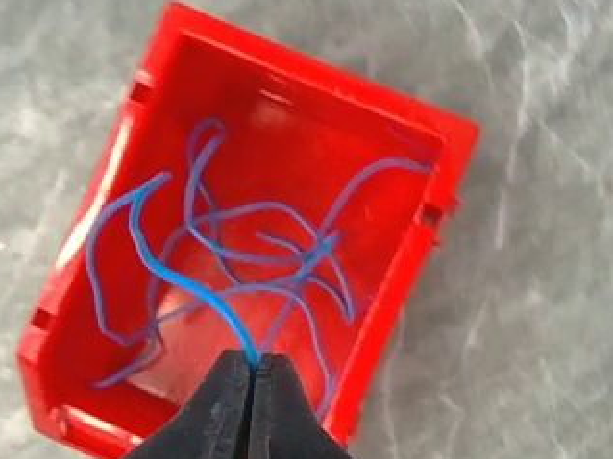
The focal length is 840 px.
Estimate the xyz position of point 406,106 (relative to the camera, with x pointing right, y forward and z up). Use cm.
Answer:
(3.4, 28.8, 4.2)

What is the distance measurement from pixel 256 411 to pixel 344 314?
0.252 metres

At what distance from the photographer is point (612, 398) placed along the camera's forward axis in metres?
0.353

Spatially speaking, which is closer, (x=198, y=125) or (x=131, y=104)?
(x=131, y=104)

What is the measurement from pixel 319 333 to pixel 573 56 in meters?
0.160

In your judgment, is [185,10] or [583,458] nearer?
[185,10]

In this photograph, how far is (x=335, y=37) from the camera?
0.371m

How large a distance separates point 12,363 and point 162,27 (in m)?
0.178

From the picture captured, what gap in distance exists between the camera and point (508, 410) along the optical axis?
35.7cm

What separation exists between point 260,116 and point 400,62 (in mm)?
65

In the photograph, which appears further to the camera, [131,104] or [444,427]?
[444,427]

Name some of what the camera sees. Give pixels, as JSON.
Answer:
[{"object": "blue wire", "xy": [200, 292]}]

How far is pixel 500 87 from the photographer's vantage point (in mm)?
363

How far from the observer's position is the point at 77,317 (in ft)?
1.020

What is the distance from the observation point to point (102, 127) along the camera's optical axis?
0.380m

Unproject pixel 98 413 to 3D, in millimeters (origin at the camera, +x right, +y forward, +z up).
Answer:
(-84, 332, -75)

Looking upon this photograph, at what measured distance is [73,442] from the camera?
33.7 centimetres

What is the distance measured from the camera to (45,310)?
296 millimetres
